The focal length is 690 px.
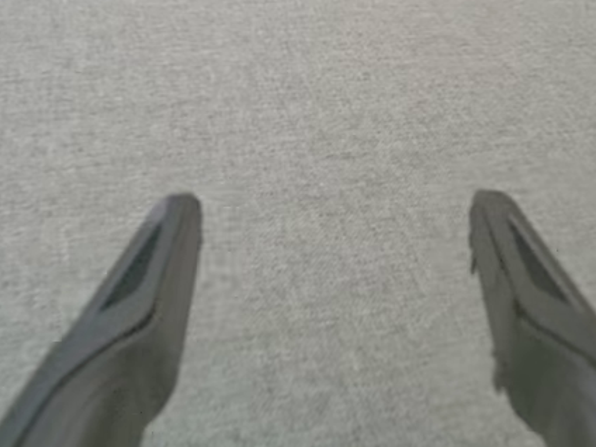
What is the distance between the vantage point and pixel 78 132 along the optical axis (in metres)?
0.181

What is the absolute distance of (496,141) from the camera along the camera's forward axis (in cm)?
19.4

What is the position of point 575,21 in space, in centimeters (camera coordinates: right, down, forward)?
(10.7, -7.8, 25.4)

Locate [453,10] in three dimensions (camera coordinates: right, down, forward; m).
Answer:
(0.059, -0.081, 0.251)

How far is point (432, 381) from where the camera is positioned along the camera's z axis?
0.141 metres

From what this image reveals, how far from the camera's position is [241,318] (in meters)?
0.147

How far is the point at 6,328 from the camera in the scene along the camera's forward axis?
14.0cm

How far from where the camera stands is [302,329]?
0.479 ft

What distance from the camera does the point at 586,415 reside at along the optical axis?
7.1cm

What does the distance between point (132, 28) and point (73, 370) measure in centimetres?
16.8

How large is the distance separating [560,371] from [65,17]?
199 millimetres

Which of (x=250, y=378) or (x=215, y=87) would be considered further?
(x=215, y=87)

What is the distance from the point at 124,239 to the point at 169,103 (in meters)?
0.051

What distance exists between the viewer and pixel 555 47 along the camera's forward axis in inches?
9.36

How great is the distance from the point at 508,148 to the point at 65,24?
0.472ft
